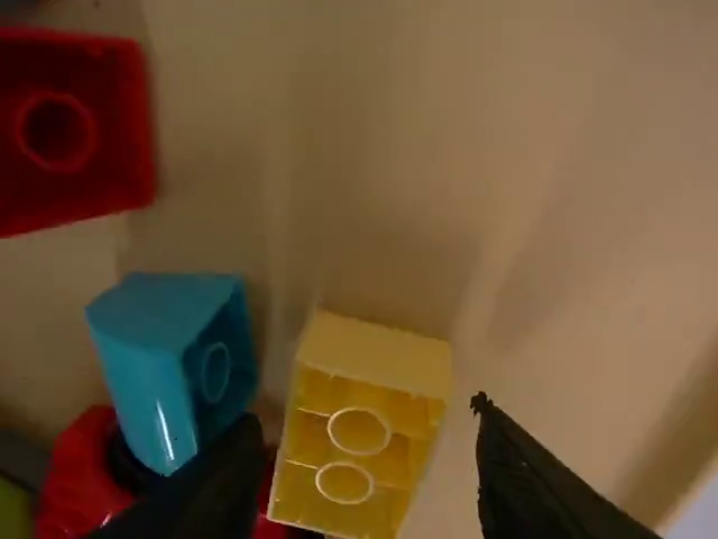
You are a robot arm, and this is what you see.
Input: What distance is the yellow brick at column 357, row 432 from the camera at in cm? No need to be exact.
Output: 9 cm.
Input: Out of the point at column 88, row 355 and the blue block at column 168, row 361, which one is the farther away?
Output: The point at column 88, row 355.
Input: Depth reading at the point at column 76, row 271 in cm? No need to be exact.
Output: 11 cm.
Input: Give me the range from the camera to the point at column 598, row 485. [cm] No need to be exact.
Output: 12 cm.
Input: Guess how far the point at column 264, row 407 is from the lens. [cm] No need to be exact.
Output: 12 cm.
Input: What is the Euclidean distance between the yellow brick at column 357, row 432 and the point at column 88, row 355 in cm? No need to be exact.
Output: 8 cm.
